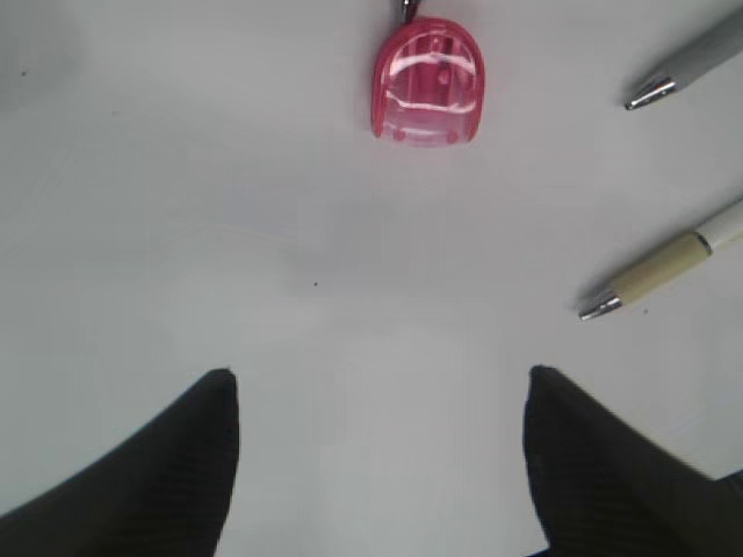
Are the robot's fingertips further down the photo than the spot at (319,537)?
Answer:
no
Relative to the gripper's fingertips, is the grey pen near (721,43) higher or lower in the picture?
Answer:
higher
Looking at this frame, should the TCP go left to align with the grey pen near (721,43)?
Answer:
no
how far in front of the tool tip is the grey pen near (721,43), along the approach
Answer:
10.7 centimeters
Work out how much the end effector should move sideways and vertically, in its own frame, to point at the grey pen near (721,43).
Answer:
11.5 centimeters right, 7.1 centimeters up
